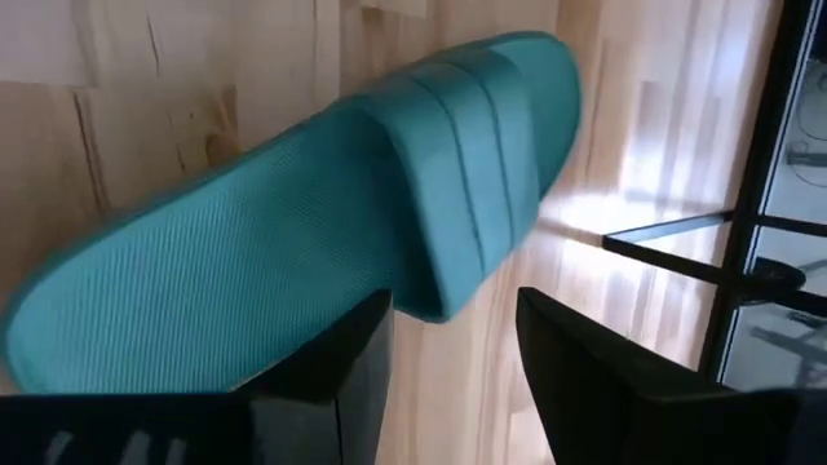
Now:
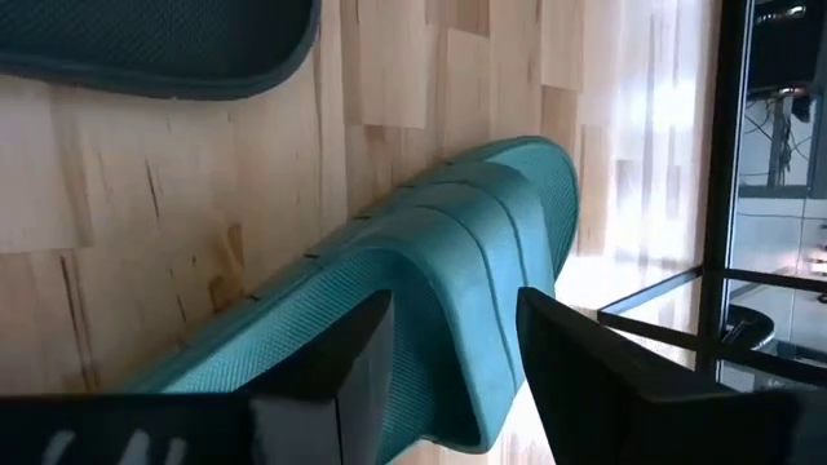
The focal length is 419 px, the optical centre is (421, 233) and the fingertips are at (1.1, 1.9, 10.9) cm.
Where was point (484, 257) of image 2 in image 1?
[455, 130]
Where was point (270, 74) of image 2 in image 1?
out of view
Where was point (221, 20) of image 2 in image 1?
out of view
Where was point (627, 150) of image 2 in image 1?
[657, 69]
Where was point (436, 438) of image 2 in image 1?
[406, 308]
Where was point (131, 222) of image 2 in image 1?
[133, 71]
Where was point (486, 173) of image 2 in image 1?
[475, 56]
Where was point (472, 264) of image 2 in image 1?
[440, 134]
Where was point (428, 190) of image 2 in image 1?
[416, 69]
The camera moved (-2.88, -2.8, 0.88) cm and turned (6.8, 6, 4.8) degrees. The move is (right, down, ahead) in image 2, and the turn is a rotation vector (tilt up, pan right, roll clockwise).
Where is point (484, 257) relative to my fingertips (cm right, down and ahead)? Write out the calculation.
In image 1: (455, 130)
Lens distortion: small
Without the rotation = (455, 130) rotated by (-6.8, -6, -4.8) degrees = (404, 181)
Shift in x = 404 - 484 = -80 px
Pixels from centre = 404 - 421 = -17 px
Depth = (focal length · move right - pixels from centre · move ahead) / shift = (419 · (-2.88) - (-17) · 0.88) / (-80) = (-1206.72 - (-14.96)) / (-80) = -1191.76 / (-80) = 14.9 cm
Right of the camera = (x - centre x) · depth / focal length = (484 - 421) · 14.9 / 419 = 2.2 cm
Down from the camera = (y - centre y) · depth / focal length = (257 - 233) · 14.9 / 419 = 0.9 cm
From the fingertips = (right, down, depth) - fingertips = (2.2, 0.9, 14.9) - (1.1, 1.9, 10.9) = (1.1, -1.0, 4.0) cm
Between the fingers? no
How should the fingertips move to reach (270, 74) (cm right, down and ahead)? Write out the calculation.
In image 1: out of view, so can't triangulate
Depth by eye ≈ 12.6 cm
Right of the camera = (x - centre x) · depth / focal length = (270 - 421) · 12.6 / 419 = -4.5 cm
Down from the camera = (y - centre y) · depth / focal length = (74 - 233) · 12.6 / 419 = -4.8 cm
From the fingertips = (right, down, depth) - fingertips = (-4.5, -4.8, 12.6) - (1.1, 1.9, 10.9) = (-5.6, -6.7, 1.7) cm
Between the fingers? no
